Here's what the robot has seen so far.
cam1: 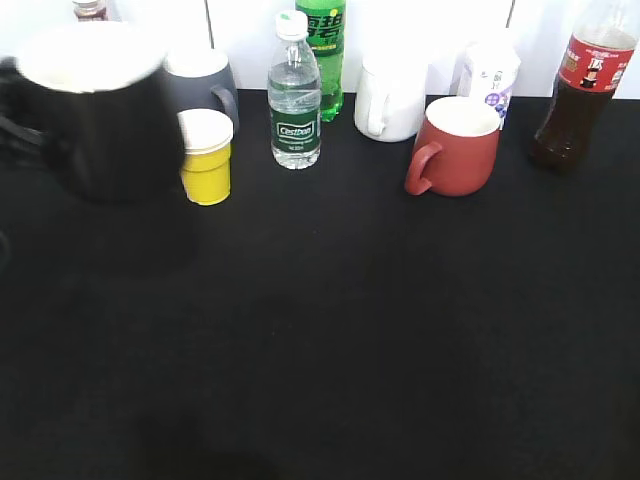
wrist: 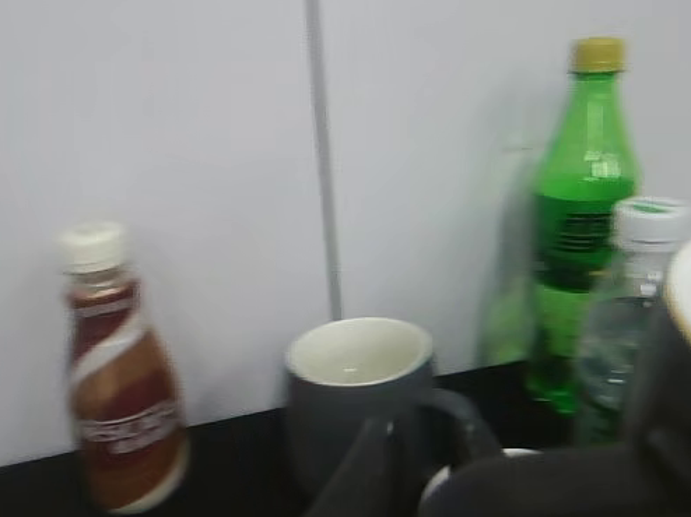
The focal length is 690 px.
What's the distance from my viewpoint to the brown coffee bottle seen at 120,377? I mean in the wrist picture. 14.2 inches
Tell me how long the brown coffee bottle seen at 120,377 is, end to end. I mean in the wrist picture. 6.2 inches
